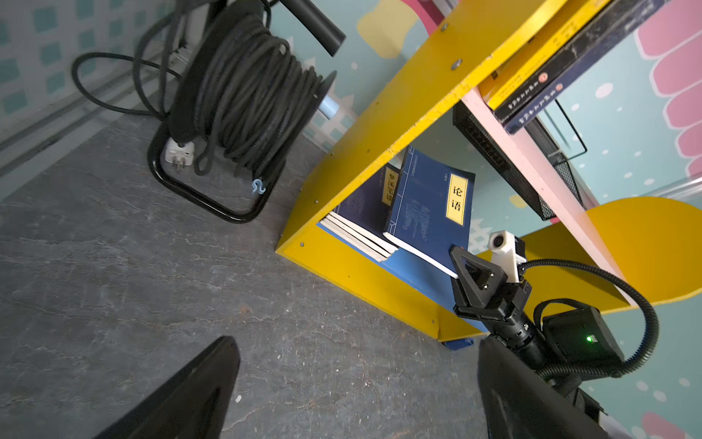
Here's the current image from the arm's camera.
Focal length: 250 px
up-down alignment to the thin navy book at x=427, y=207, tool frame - 7 cm down
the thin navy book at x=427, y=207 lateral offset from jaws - 11 cm to the right
